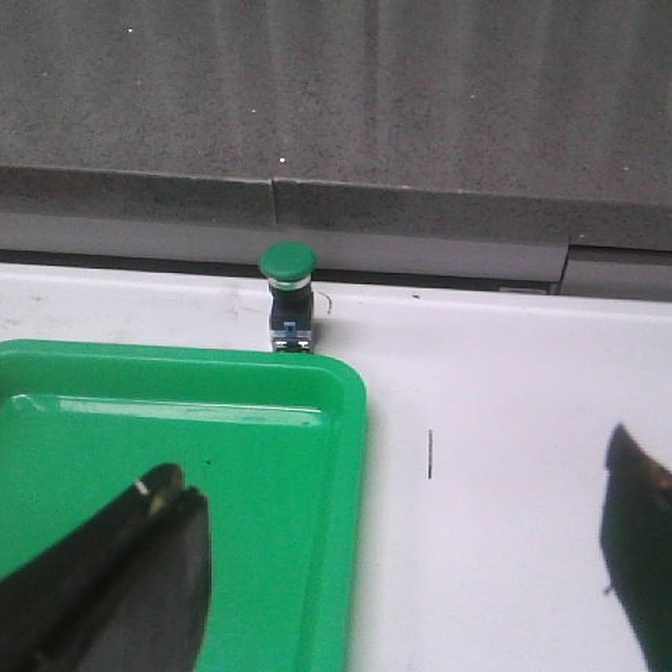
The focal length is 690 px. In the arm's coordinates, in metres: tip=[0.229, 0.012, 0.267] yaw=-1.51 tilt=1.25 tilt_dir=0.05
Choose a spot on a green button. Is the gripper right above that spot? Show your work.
Green button: at (286, 262)
Going straight down, the gripper lands: below the picture
Error right in the picture ~ -0.069 m
Error up in the picture ~ 0.308 m
Picture right, in the arm's axes = (cos(yaw), sin(yaw)) = (cos(-1.51), sin(-1.51)) = (0.061, -0.998)
Picture up, in the arm's axes = (-sin(yaw), cos(yaw)) = (0.998, 0.061)
Move = error right * picture right + error up * picture up = -0.069 * (0.061, -0.998) + 0.308 * (0.998, 0.061) = (0.303, 0.088) m
Target = tip + move = (0.229, 0.012) + (0.303, 0.088) = (0.532, 0.100) m
Distance to move = sqrt(0.303**2 + 0.088**2) = 0.316 m
Lined up (within 0.02 m)? 0.316 >= 0.02, so no
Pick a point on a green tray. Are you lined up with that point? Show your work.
Green tray: at (52, 426)
Going straight down, the gripper lands: below the picture
Error right in the picture ~ -0.215 m
Error up in the picture ~ 0.230 m
Picture right, in the arm's axes = (cos(yaw), sin(yaw)) = (cos(-1.51), sin(-1.51)) = (0.061, -0.998)
Picture up, in the arm's axes = (-sin(yaw), cos(yaw)) = (0.998, 0.061)
Move = error right * picture right + error up * picture up = -0.215 * (0.061, -0.998) + 0.230 * (0.998, 0.061) = (0.216, 0.229) m
Target = tip + move = (0.229, 0.012) + (0.216, 0.229) = (0.445, 0.241) m
Distance to move = sqrt(0.216**2 + 0.229**2) = 0.315 m
Lined up (within 0.02 m)? 0.315 >= 0.02, so no
